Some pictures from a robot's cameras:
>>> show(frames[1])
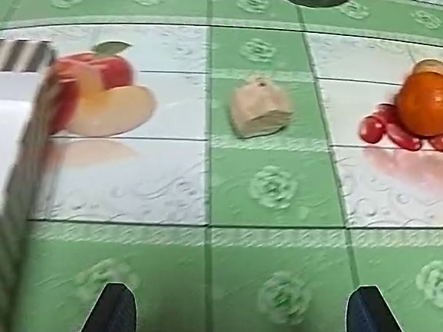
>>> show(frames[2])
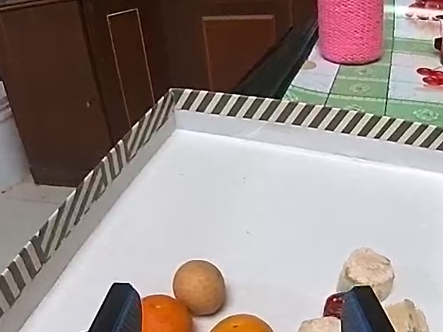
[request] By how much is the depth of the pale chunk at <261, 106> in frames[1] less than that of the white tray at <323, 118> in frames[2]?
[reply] 131 millimeters
